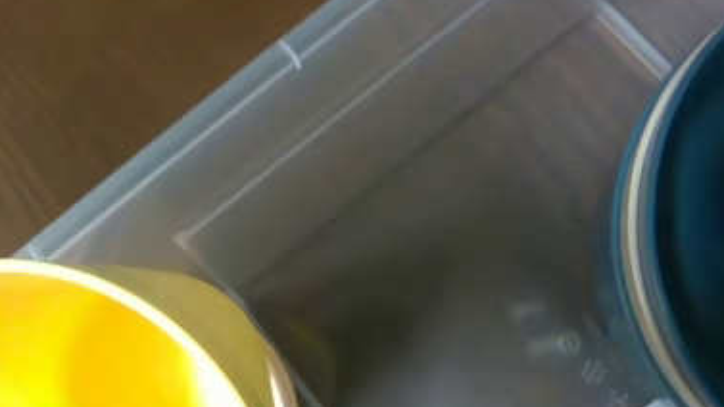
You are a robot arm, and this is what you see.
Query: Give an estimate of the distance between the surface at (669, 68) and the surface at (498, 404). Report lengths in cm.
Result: 16.4 centimeters.
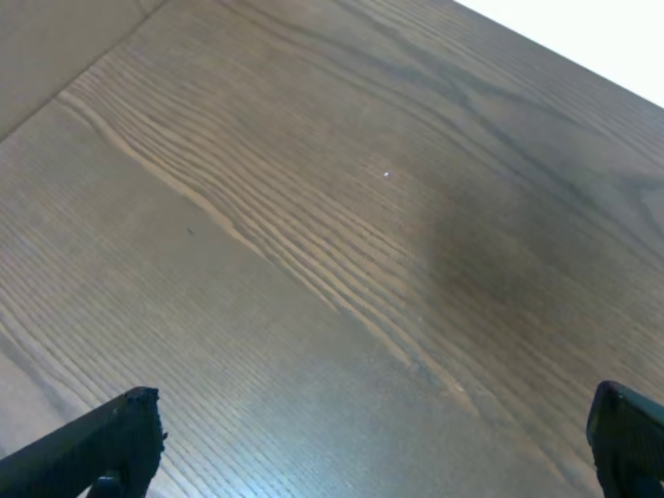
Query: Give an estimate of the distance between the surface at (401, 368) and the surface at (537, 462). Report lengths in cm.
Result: 12.2 centimeters.
